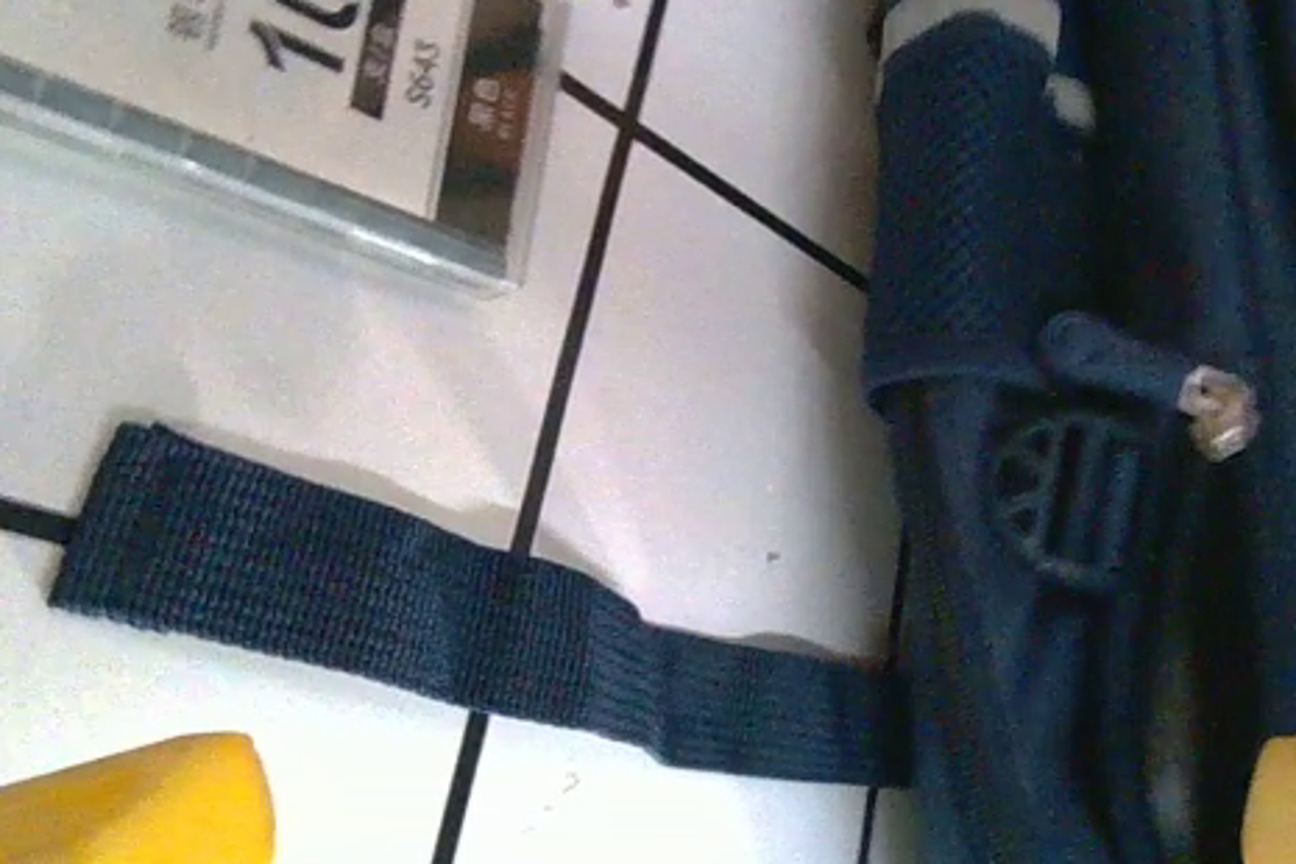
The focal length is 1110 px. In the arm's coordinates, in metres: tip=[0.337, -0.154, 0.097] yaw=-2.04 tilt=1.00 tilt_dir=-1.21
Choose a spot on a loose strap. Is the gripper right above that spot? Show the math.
Loose strap: pixel (469, 620)
Going straight down, the gripper lands at: (295, 723)
Gap right in the image ~ 0.025 m
Gap up in the image ~ 0.014 m
Image right, in the arm's axes = (cos(yaw), sin(yaw)) = (cos(-2.04), sin(-2.04)) = (-0.452, -0.892)
Image up, in the arm's axes = (-sin(yaw), cos(yaw)) = (0.892, -0.452)
Move = gap right * image right + gap up * image up = 0.025 * (-0.452, -0.892) + 0.014 * (0.892, -0.452) = (0.001, -0.029) m
Target = tip + move = (0.337, -0.154) + (0.001, -0.029) = (0.338, -0.183) m
Length of the move = sqrt(0.001**2 + (-0.029)**2) = 0.029 m
Lined up (within 0.02 m)? 0.029 >= 0.02, so no
